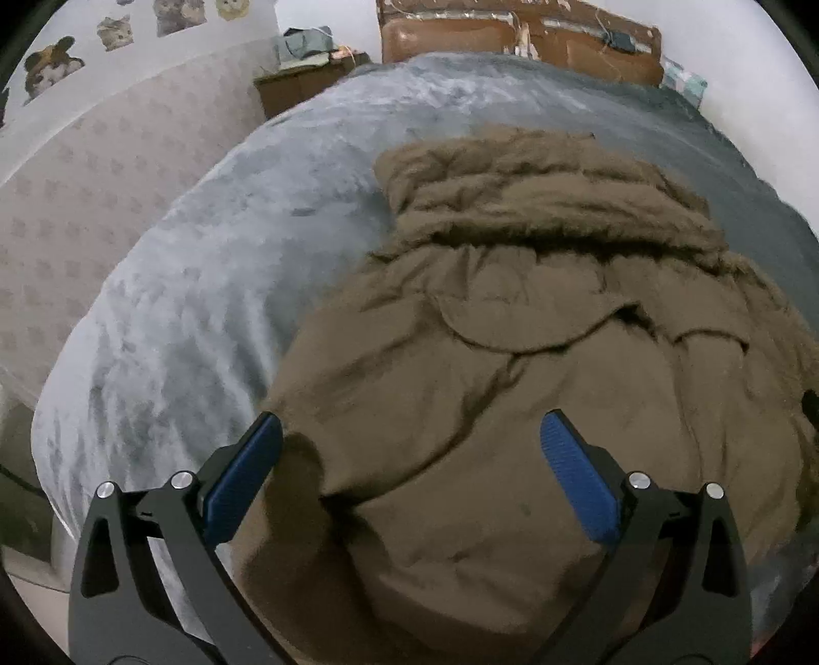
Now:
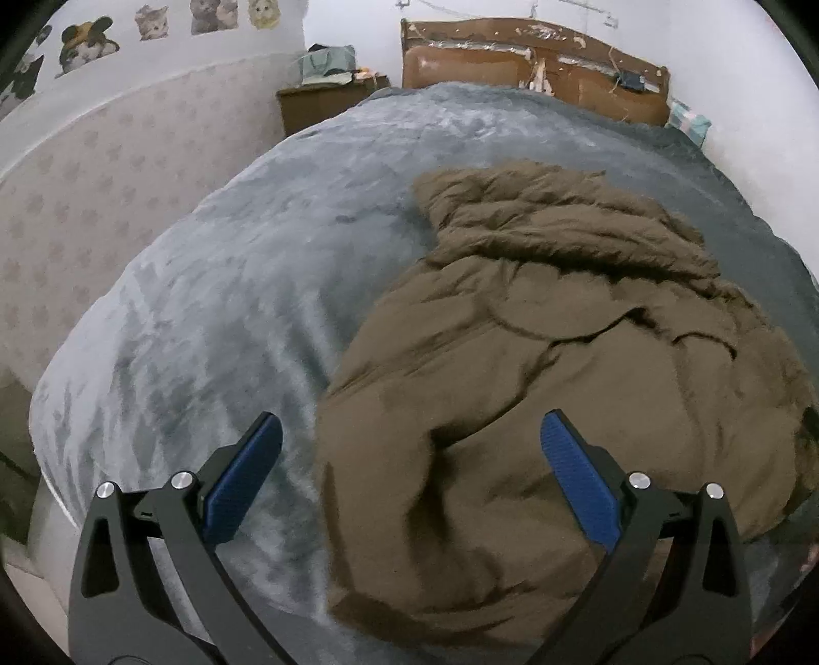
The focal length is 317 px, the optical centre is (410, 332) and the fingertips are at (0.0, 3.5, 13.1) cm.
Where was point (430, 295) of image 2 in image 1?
[369, 302]
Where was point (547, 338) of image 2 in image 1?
[508, 352]
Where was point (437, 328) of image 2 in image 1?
[360, 352]
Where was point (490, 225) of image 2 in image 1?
[455, 205]
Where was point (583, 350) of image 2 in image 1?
[555, 363]
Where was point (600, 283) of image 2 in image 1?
[586, 266]
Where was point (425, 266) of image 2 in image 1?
[372, 262]
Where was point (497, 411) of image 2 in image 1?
[425, 460]
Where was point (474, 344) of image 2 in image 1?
[409, 367]
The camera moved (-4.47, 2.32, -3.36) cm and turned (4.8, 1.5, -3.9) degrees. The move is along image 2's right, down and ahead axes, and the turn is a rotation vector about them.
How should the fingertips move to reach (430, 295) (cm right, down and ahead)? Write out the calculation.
In image 1: (369, 302)
Lens distortion: small
Without the rotation = (369, 302) rotated by (-4.8, -1.5, 3.9) degrees = (362, 326)
Disparity in x = 362 - 430 = -68 px
Pixels from centre = 362 - 410 = -48 px
Depth = (focal length * move right - pixels from centre * move ahead) / disparity = (317 * (-4.47) - (-48) * (-3.36)) / (-68) = (-1416.99 - 161.28) / (-68) = -1578.27 / (-68) = 23.2 cm
Right of the camera = (x - centre x) * depth / focal length = (430 - 410) * 23.2 / 317 = 1.5 cm
Down from the camera = (y - centre y) * depth / focal length = (295 - 332) * 23.2 / 317 = -2.7 cm
From the fingertips = (right, down, depth) - fingertips = (1.5, -2.7, 23.2) - (0.0, 3.5, 13.1) = (1.5, -6.2, 10.1) cm
Between the fingers? no
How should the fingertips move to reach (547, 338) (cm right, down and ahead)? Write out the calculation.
In image 1: (508, 352)
Lens distortion: too large to triangulate
Depth: about 19.7 cm
Right of the camera: about 9.1 cm
Down from the camera: about 0.4 cm
From the fingertips = (right, down, depth) - fingertips = (9.1, 0.4, 19.7) - (0.0, 3.5, 13.1) = (9.1, -3.1, 6.6) cm
Between the fingers? no
